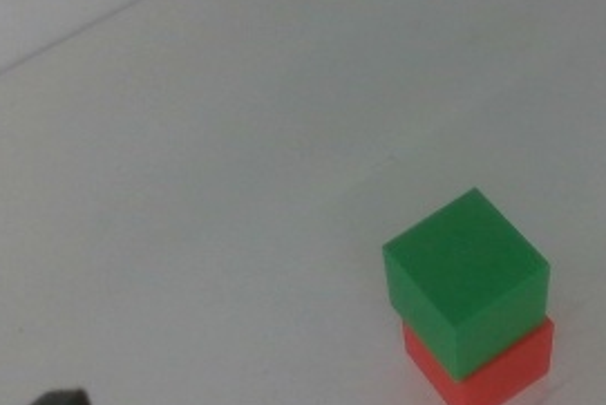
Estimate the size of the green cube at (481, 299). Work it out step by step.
Physical size ≈ 6.6 cm
Edges: (424, 219), (512, 343)
Size in the image = √((512 − 424)² + (343 − 219)²) = 152 px
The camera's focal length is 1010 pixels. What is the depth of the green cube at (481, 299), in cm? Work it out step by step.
Depth = focal length × physical size ÷ size in the image = 1010 × 6.6 ÷ 152 = 43.9 cm
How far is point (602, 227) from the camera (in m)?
0.541
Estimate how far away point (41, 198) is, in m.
0.600
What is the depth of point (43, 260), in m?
0.573
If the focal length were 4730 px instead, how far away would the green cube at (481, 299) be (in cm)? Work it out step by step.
Depth = focal length × physical size ÷ size in the image = 4730 × 6.6 ÷ 152 = 205.4 cm
